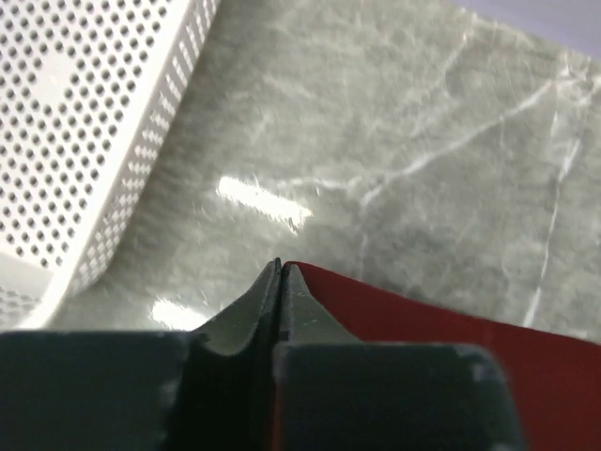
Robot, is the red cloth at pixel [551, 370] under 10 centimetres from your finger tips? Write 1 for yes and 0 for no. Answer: 0
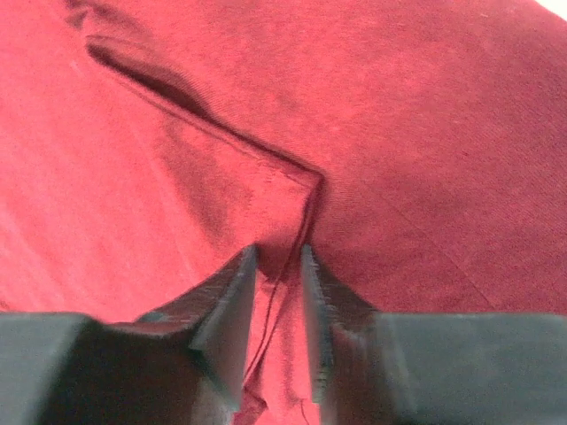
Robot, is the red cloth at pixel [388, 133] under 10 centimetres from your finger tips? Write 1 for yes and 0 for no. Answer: 1
